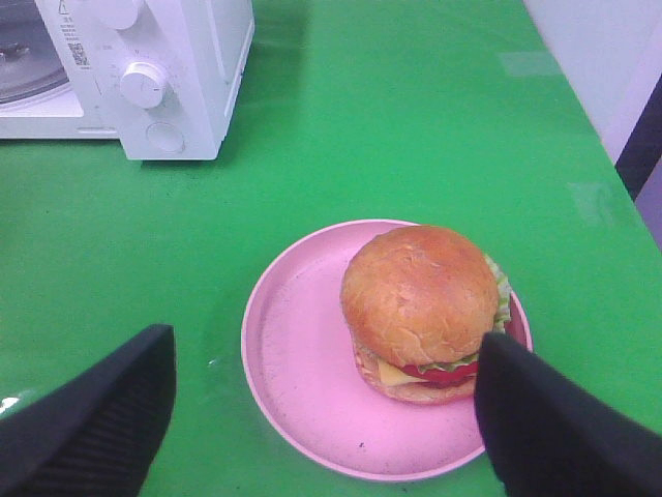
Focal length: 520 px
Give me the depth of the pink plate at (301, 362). Approx. 15.1 inches.
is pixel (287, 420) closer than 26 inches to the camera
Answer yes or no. Yes.
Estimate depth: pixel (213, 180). Approx. 21.0 inches.
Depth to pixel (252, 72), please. Approx. 26.4 inches.
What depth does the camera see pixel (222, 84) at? Approx. 21.3 inches.
